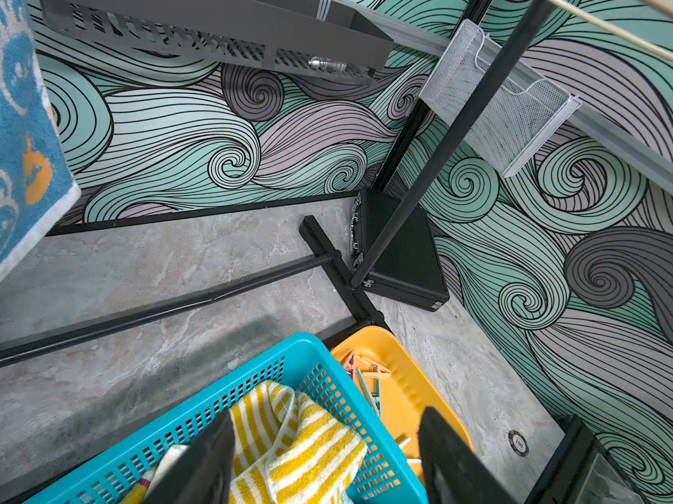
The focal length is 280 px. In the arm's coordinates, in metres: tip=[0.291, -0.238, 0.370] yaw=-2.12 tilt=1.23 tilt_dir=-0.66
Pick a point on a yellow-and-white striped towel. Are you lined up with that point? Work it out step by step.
Yellow-and-white striped towel: pixel (300, 454)
Going straight down, the gripper lands at: (234, 503)
Error right in the picture ≈ 0.045 m
Error up in the picture ≈ 0.029 m
Picture right, in the arm's axes = (cos(yaw), sin(yaw)) = (cos(-2.12), sin(-2.12)) = (-0.522, -0.853)
Picture up, in the arm's axes = (-sin(yaw), cos(yaw)) = (0.853, -0.522)
Move = error right * picture right + error up * picture up = 0.045 * (-0.522, -0.853) + 0.029 * (0.853, -0.522) = (0.001, -0.054) m
Goal = tip + move = (0.291, -0.238) + (0.001, -0.054) = (0.292, -0.292) m
Length of the move = sqrt(0.001^2 + (-0.054)^2) = 0.054 m
Lined up (within 0.02 m)? 0.054 >= 0.02, so no
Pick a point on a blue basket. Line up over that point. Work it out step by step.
Blue basket: pixel (300, 364)
Going straight down, the gripper lands at: (234, 503)
Error right in the picture ≈ 0.056 m
Error up in the picture ≈ 0.146 m
Picture right, in the arm's axes = (cos(yaw), sin(yaw)) = (cos(-2.12), sin(-2.12)) = (-0.522, -0.853)
Picture up, in the arm's axes = (-sin(yaw), cos(yaw)) = (0.853, -0.522)
Move = error right * picture right + error up * picture up = 0.056 * (-0.522, -0.853) + 0.146 * (0.853, -0.522) = (0.095, -0.124) m
Goal = tip + move = (0.291, -0.238) + (0.095, -0.124) = (0.386, -0.362) m
Length of the move = sqrt(0.095^2 + (-0.124)^2) = 0.156 m
Lined up before moving (within 0.02 m)? 0.156 >= 0.02, so no
